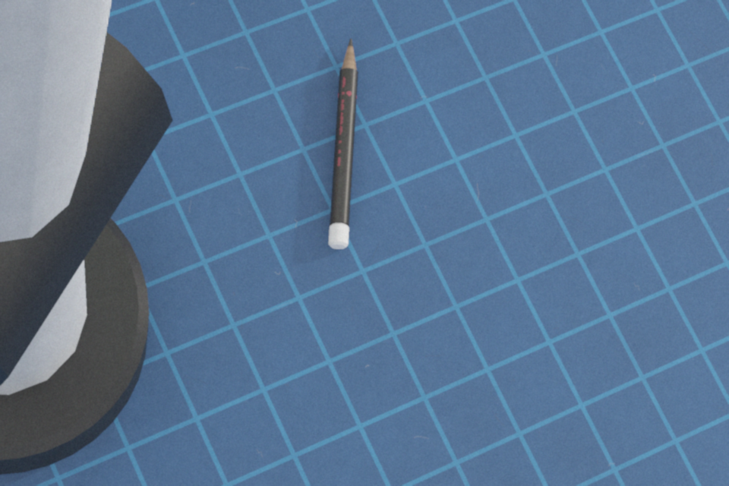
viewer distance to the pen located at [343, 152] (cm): 71.9
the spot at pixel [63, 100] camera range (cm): 39.8
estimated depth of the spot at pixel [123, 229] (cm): 70.4
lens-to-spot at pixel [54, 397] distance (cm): 64.3
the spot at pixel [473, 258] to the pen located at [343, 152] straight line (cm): 7.0
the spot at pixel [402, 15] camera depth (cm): 75.2
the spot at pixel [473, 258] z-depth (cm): 72.1
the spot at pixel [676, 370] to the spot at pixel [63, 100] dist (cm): 38.6
